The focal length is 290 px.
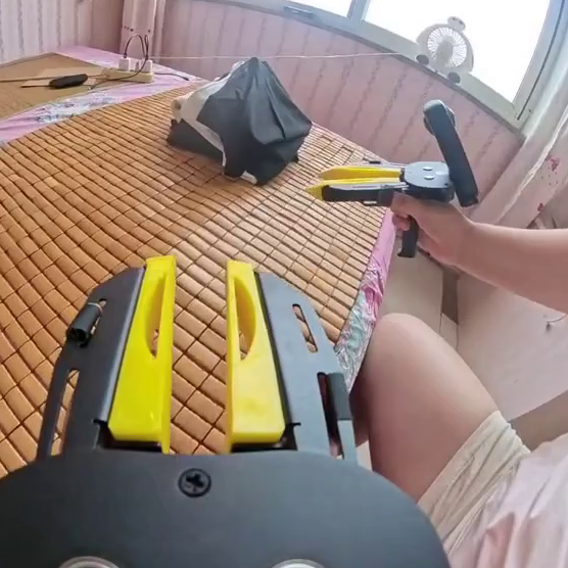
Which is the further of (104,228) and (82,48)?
(82,48)

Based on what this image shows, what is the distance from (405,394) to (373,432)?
0.07m

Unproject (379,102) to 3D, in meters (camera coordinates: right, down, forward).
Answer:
(0.597, -0.984, 1.414)

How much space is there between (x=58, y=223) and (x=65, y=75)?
104.1cm

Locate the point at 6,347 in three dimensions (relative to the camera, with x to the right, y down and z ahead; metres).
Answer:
(-0.351, 0.097, 0.252)

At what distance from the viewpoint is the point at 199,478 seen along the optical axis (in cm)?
5.0

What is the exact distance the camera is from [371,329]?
0.54 metres

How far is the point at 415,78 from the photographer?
1.25 metres

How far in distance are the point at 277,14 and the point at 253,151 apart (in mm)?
1368

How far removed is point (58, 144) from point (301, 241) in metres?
0.65

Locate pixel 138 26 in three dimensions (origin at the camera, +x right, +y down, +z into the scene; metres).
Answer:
(-0.858, -1.741, 1.250)

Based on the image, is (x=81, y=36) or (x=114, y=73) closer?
(x=114, y=73)

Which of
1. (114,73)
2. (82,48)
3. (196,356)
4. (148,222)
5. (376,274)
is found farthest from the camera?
(82,48)

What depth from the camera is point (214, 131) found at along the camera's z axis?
1.975 ft

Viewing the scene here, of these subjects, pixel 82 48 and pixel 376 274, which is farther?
pixel 82 48

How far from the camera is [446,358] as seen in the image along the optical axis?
434mm

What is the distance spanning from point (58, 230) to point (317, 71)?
1648 mm

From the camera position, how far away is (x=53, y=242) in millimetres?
368

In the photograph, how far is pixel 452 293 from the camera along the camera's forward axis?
5.700 ft

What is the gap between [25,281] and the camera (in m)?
0.31

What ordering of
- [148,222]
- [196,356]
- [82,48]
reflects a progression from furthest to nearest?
[82,48] > [148,222] > [196,356]

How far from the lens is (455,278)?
6.069ft

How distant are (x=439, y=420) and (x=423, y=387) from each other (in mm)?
60
